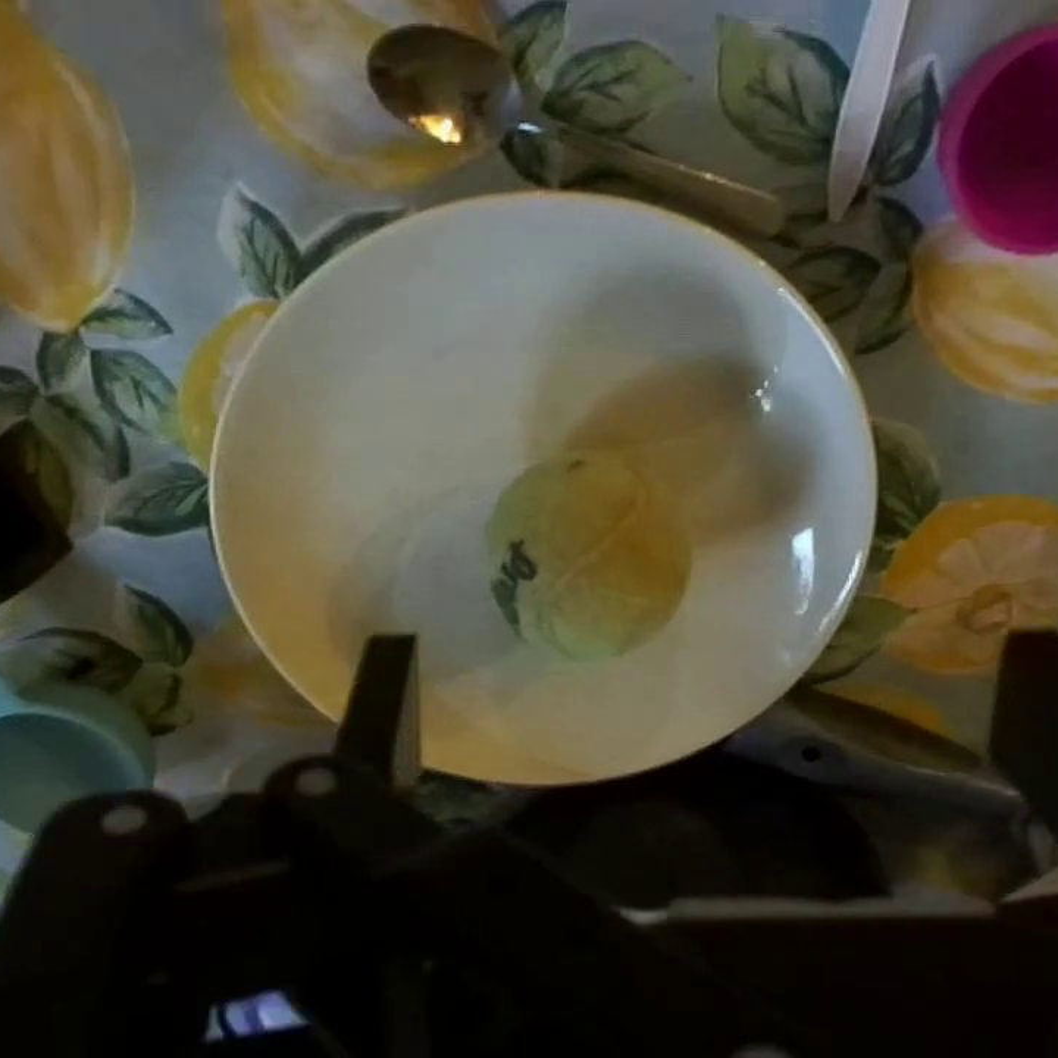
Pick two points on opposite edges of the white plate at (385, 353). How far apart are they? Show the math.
Real size ≈ 21.1 cm
Edges: (259, 339), (831, 630)
Size in the image = √((831 - 259)² + (630 - 339)²) = 642 px
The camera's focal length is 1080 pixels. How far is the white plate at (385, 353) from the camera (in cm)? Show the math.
Depth = focal length × real size / size in the image = 1080 × 21.1 / 642 = 35.5 cm
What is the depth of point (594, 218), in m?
0.301
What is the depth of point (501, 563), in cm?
32.9
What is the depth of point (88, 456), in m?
0.375
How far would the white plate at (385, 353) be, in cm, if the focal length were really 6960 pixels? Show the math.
Depth = focal length × real size / size in the image = 6960 × 21.1 / 642 = 228.7 cm
